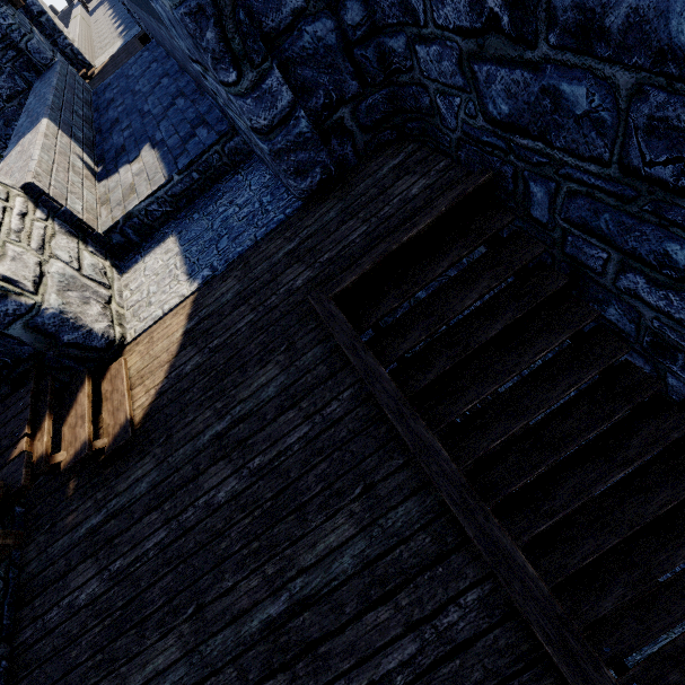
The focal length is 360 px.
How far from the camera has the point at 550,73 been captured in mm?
2350

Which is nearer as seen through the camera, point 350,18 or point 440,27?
point 440,27

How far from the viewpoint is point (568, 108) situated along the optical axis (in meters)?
2.40

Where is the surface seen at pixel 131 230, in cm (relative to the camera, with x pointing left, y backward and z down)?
(333, -563, -176)

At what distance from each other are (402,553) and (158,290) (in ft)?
14.5

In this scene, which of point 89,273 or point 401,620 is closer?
point 401,620

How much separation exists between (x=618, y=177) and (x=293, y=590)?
3.46 metres

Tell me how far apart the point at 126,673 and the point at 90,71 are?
72.8 ft

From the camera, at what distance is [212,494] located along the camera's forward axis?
2.97 meters

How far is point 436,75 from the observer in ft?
10.9

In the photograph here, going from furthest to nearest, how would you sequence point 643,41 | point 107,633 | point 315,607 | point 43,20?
1. point 43,20
2. point 107,633
3. point 315,607
4. point 643,41

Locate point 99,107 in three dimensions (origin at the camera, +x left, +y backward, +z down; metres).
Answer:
(6.75, -9.92, -6.52)

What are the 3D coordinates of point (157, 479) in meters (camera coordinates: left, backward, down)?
(1.70, -3.29, 1.25)

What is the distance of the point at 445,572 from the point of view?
82.0 inches

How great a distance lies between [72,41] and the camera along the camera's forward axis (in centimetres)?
1609

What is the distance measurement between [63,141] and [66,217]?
269 centimetres

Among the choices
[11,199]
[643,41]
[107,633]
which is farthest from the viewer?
[11,199]

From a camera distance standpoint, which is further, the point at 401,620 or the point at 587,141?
the point at 587,141

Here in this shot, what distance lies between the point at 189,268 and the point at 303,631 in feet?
13.9

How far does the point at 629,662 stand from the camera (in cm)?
641

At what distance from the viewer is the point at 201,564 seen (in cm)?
272

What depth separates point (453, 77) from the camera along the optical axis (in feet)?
10.3

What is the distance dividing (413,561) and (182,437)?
2349 millimetres
